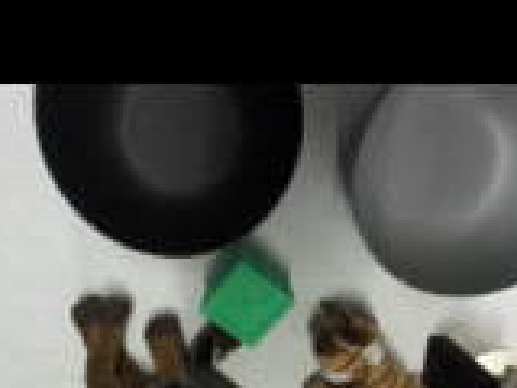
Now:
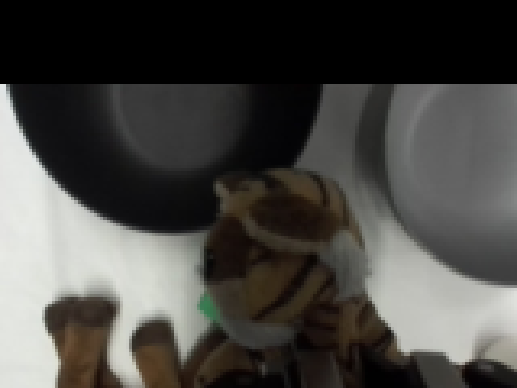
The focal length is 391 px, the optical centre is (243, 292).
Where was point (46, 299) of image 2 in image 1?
[72, 298]
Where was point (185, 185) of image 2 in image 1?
[188, 205]
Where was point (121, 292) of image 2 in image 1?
[134, 291]
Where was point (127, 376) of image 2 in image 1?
[141, 359]
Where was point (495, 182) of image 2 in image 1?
[455, 201]
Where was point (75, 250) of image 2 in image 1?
[95, 257]
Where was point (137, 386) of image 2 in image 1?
[150, 367]
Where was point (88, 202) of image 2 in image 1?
[109, 231]
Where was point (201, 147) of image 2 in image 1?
[201, 170]
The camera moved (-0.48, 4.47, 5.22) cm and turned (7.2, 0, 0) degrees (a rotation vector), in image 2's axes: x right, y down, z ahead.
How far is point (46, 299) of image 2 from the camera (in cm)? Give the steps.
Same point in image 1: (72, 298)
Lens distortion: small
With the camera's turn undone = (72, 298) rotated by (-7.2, 0, 0) degrees = (70, 348)
Disparity in y = 348 - 299 = 49 px
Pixels from centre = 348 - 292 = 56 px
Depth = (focal length · move down - pixels from centre · move ahead) / disparity = (391 · 4.47 - 56 · 5.22) / 49 = (1747.77 - 292.32) / 49 = 1455.45 / 49 = 29.7 cm
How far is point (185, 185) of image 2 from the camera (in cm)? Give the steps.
Same point in image 1: (188, 205)
Lens distortion: small
With the camera's turn undone = (188, 205) rotated by (-7.2, 0, 0) degrees = (189, 255)
Disparity in y = 255 - 185 = 70 px
Pixels from centre = 255 - 292 = -37 px
Depth = (focal length · move down - pixels from centre · move ahead) / disparity = (391 · 4.47 - (-37) · 5.22) / 70 = (1747.77 - (-193.14)) / 70 = 1940.91 / 70 = 27.7 cm
